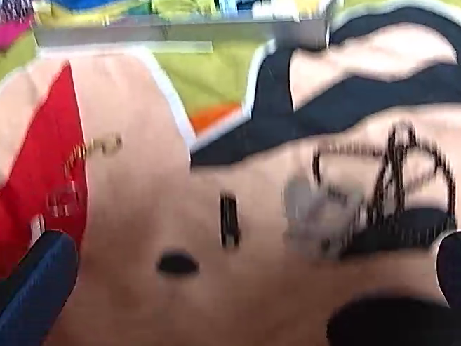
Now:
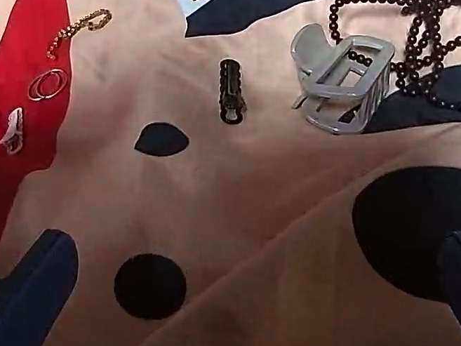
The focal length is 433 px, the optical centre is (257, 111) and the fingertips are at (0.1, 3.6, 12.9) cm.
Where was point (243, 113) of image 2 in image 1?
[240, 241]
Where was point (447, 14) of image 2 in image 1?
[410, 157]
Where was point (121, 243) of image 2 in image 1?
[144, 345]
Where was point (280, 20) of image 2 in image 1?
[271, 164]
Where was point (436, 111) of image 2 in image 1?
[397, 243]
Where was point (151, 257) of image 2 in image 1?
out of view
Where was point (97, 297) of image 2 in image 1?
out of view
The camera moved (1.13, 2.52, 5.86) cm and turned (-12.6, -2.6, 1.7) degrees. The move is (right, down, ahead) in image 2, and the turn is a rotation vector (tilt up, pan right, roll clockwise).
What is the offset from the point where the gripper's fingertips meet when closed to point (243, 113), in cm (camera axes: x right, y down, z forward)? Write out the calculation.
Match in image 1: (240, 241)
Lens distortion: too large to triangulate
Depth by eye ≈ 25.2 cm
Right of the camera = (x − centre x) × depth / focal length = (243 − 257) × 25.2 / 433 = -0.8 cm
Down from the camera = (y − centre y) × depth / focal length = (113 − 111) × 25.2 / 433 = 0.1 cm
Offset = (right, down, depth) − fingertips = (-0.8, 0.1, 25.2) − (0.1, 3.6, 12.9) = (-0.9, -3.5, 12.3) cm
Would the fingertips close on that exact spot? no
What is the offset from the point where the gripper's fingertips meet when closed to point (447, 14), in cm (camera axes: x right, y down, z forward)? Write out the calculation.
Match in image 1: (410, 157)
Lens distortion: too large to triangulate
Depth by eye ≈ 24.5 cm
Right of the camera ≈ 11.8 cm
Down from the camera ≈ -6.0 cm
Offset = (right, down, depth) − fingertips = (11.8, -6.0, 24.5) − (0.1, 3.6, 12.9) = (11.7, -9.6, 11.6) cm
Would the fingertips close on that exact spot? no
